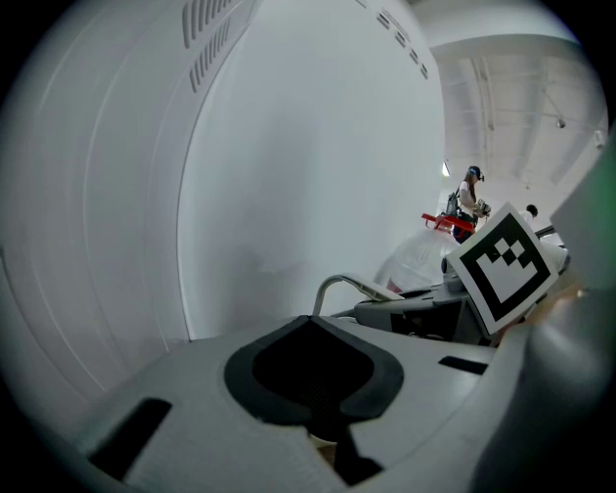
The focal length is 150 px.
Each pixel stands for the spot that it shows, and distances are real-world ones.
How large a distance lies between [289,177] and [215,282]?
0.807 feet

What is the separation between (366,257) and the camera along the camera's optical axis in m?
0.48

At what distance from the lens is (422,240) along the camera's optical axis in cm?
40.6

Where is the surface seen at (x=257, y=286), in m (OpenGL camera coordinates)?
(-0.107, -0.085, -0.301)

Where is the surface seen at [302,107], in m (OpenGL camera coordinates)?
(-0.011, 0.284, -0.233)

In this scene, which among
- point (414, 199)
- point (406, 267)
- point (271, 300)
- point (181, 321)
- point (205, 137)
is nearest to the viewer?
point (205, 137)

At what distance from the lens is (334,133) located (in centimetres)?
28.7

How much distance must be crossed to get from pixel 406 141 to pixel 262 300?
726mm

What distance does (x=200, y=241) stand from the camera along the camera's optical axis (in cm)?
21.8

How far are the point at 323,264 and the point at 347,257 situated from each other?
0.297ft

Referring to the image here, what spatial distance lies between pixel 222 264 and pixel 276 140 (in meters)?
0.25

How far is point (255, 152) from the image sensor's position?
22.2cm

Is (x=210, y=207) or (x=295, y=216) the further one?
(x=295, y=216)

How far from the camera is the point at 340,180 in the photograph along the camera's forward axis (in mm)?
333

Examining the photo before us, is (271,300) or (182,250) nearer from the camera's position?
(182,250)

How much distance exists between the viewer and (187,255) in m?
0.21

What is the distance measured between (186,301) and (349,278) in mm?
296

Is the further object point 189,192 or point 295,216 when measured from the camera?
point 295,216

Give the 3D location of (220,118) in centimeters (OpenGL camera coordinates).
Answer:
(-14.3, 20.9, -17.4)

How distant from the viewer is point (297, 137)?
0.821 feet

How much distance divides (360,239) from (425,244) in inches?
8.38

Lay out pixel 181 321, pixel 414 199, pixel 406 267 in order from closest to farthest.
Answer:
pixel 181 321 → pixel 406 267 → pixel 414 199

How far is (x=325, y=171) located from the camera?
0.30 m
